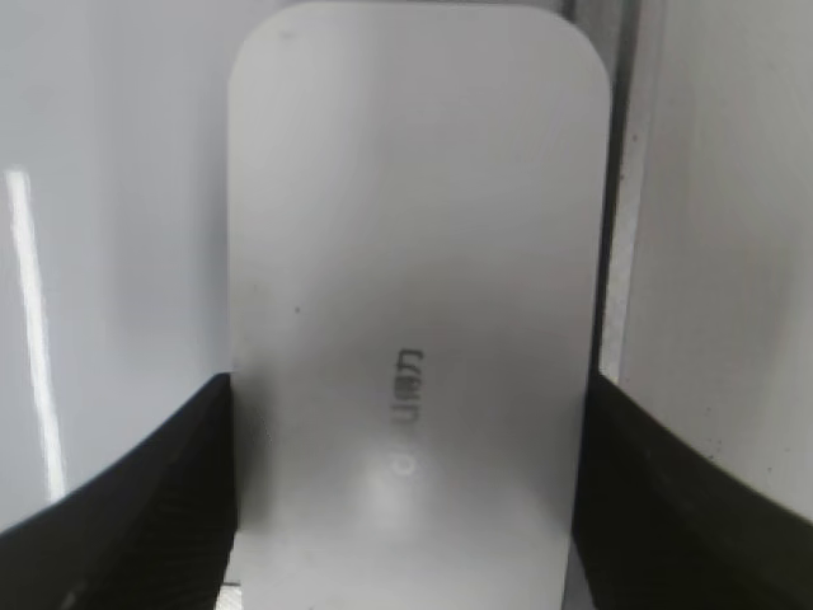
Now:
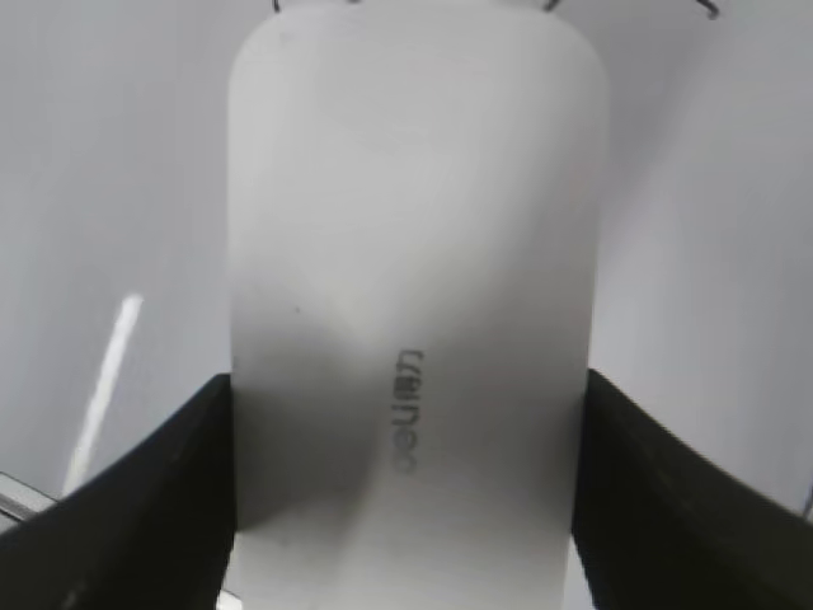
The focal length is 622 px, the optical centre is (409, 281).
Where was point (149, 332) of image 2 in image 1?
out of view
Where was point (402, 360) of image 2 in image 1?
moved
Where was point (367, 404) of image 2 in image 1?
moved
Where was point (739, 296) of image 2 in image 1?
out of view
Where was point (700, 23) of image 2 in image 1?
out of view
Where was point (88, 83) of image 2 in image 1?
out of view
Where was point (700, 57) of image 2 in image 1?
out of view
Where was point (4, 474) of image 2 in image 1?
out of view
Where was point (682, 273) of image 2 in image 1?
out of view
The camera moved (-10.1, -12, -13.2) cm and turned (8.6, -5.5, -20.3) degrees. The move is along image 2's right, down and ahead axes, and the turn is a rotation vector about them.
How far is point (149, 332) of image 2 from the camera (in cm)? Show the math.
Same point in image 1: out of view, so can't triangulate
Estimated depth ≈ 31.4 cm
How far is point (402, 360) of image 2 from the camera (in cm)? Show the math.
Same point in image 1: it moved, so can't triangulate
Estimated depth ≈ 10.4 cm
